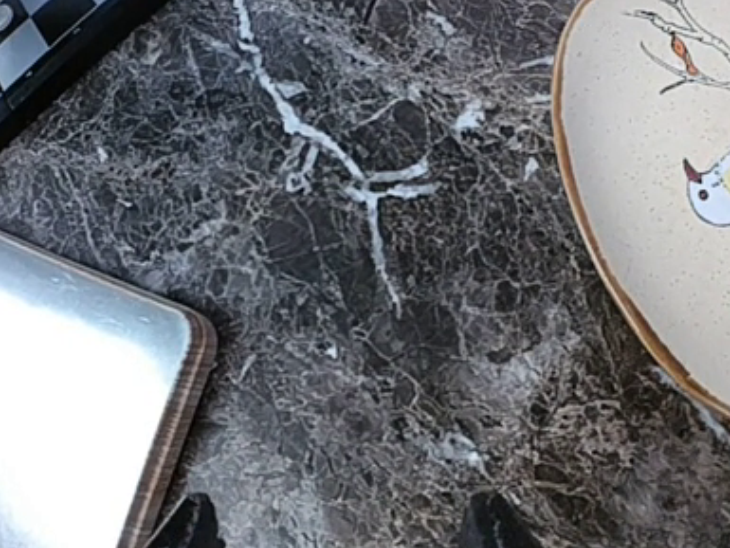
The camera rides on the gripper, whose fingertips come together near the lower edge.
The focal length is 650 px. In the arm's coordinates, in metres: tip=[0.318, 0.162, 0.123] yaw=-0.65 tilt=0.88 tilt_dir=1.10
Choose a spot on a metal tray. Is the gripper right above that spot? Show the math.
Metal tray: pixel (29, 393)
Going straight down, the gripper lands at: (418, 492)
Offset right in the picture ≈ -0.158 m
Offset up in the picture ≈ 0.032 m
Picture right, in the arm's axes = (cos(yaw), sin(yaw)) = (cos(-0.65), sin(-0.65)) = (0.796, -0.605)
Picture up, in the arm's axes = (-sin(yaw), cos(yaw)) = (0.605, 0.796)
Move = offset right * picture right + offset up * picture up = -0.158 * (0.796, -0.605) + 0.032 * (0.605, 0.796) = (-0.106, 0.121) m
New position = tip + move = (0.318, 0.162) + (-0.106, 0.121) = (0.212, 0.283) m
Distance to move = sqrt((-0.106)^2 + 0.121^2) = 0.161 m
Lined up (within 0.02 m)? 0.161 >= 0.02, so no
